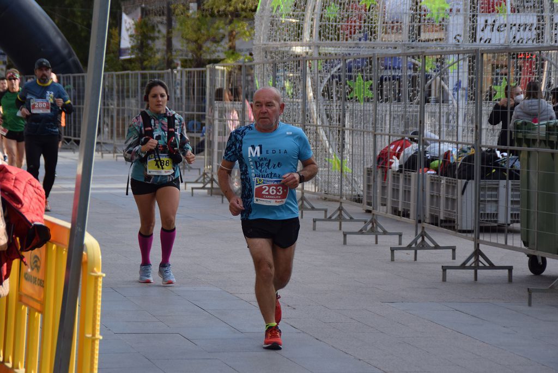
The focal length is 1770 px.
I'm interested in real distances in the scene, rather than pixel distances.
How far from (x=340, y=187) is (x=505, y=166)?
652 centimetres

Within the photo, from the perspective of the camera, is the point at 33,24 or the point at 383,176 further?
the point at 33,24

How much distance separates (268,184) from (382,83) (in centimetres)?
1016

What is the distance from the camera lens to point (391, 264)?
59.6 feet

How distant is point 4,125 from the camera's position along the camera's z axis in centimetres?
2870

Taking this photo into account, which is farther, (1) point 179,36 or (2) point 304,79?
(1) point 179,36

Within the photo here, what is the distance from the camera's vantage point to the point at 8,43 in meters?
49.2

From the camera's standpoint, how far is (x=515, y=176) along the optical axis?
52.3 feet

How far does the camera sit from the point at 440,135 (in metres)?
18.1

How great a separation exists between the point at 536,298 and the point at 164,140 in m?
3.51

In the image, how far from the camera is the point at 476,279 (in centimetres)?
1654

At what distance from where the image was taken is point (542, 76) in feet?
51.4

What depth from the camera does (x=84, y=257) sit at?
7704mm

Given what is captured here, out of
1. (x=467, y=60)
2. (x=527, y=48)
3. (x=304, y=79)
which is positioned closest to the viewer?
(x=527, y=48)

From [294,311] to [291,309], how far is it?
108 millimetres

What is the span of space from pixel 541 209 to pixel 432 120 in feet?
11.1

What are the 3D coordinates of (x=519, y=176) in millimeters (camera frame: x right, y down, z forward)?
(2161, -86, 15919)

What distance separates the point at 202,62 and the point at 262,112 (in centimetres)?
5463

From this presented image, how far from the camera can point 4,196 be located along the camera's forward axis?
7867mm

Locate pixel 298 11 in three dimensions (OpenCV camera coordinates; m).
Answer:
(0.33, -2.95, 29.85)

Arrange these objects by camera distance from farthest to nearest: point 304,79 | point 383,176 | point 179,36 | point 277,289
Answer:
1. point 179,36
2. point 304,79
3. point 383,176
4. point 277,289

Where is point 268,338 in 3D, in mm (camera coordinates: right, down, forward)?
(-68, 969, 11322)

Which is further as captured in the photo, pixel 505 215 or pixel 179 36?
pixel 179 36
